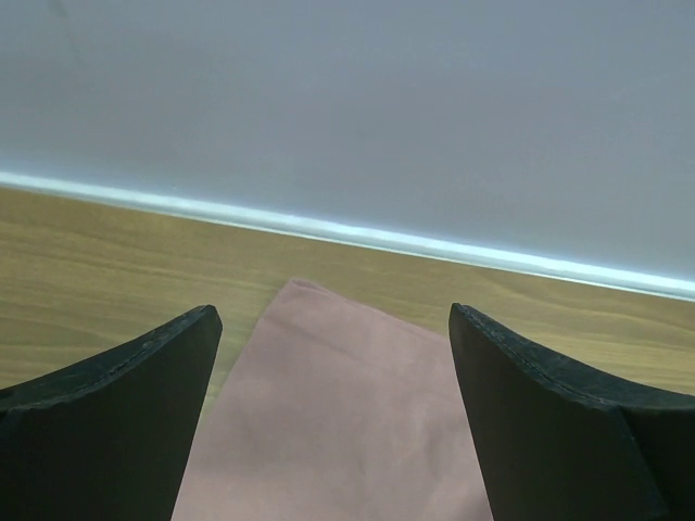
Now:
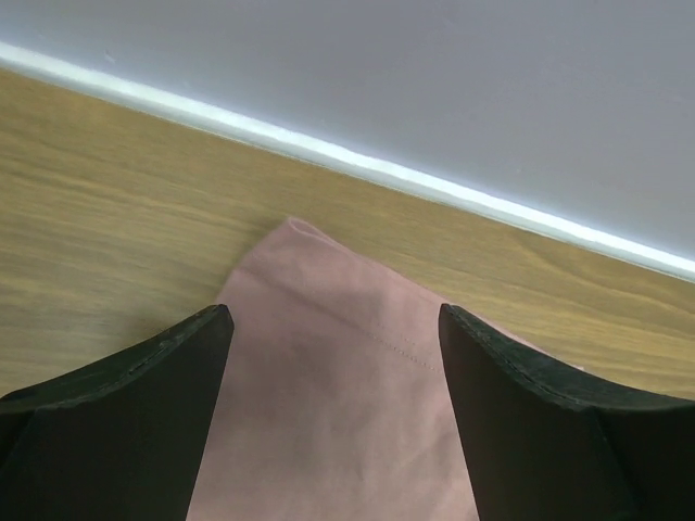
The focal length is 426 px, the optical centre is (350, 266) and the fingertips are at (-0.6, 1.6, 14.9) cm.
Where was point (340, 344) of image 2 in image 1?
[339, 368]
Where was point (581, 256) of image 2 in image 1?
[549, 284]
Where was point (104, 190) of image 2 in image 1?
[173, 273]
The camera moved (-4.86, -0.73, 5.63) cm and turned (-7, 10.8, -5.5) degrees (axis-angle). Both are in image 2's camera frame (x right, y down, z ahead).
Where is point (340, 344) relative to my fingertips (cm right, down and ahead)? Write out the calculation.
In image 1: (339, 368)
Lens distortion: small
Corrected for the turn = (339, 368) rotated by (7, -10.8, 5.5) degrees = (251, 311)
Shift in x = 251 - 340 = -89 px
Pixels from centre = 251 - 350 = -99 px
Depth = (focal length * move right - pixels from centre * move ahead) / shift = (426 * (-4.86) - (-99) * 5.63) / (-89) = (-2070.36 - (-557.37)) / (-89) = -1512.99 / (-89) = 17.0 cm
Right of the camera = (x - centre x) * depth / focal length = (340 - 350) * 17.0 / 426 = -0.4 cm
Down from the camera = (y - centre y) * depth / focal length = (344 - 266) * 17.0 / 426 = 3.1 cm
Offset = (right, down, depth) - fingertips = (-0.4, 3.1, 17.0) - (-0.6, 1.6, 14.9) = (0.2, 1.5, 2.1) cm
Between the fingers? no
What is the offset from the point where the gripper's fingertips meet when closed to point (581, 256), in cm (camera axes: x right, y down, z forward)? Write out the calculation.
In image 1: (549, 284)
Lens distortion: small
Corrected for the turn = (549, 284) rotated by (7, -10.8, 5.5) degrees = (458, 246)
Shift in x = 458 - 581 = -123 px
Pixels from centre = 458 - 350 = 108 px
Depth = (focal length * move right - pixels from centre * move ahead) / shift = (426 * (-4.86) - 108 * 5.63) / (-123) = (-2070.36 - 608.04) / (-123) = -2678.4 / (-123) = 21.8 cm
Right of the camera = (x - centre x) * depth / focal length = (581 - 350) * 21.8 / 426 = 11.8 cm
Down from the camera = (y - centre y) * depth / focal length = (256 - 266) * 21.8 / 426 = -0.5 cm
Offset = (right, down, depth) - fingertips = (11.8, -0.5, 21.8) - (-0.6, 1.6, 14.9) = (12.4, -2.1, 6.9) cm
Between the fingers? no
